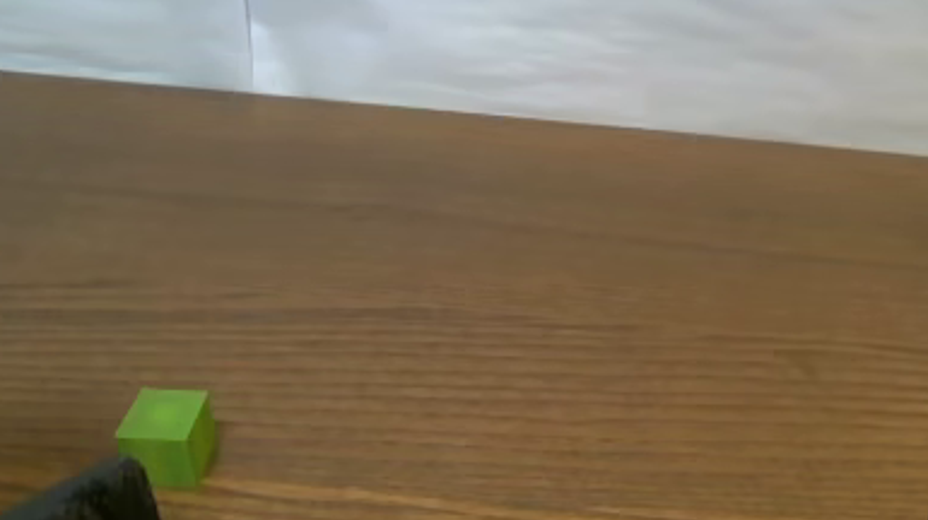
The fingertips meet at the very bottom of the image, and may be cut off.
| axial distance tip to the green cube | 154 mm. |
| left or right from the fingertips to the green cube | Left. |
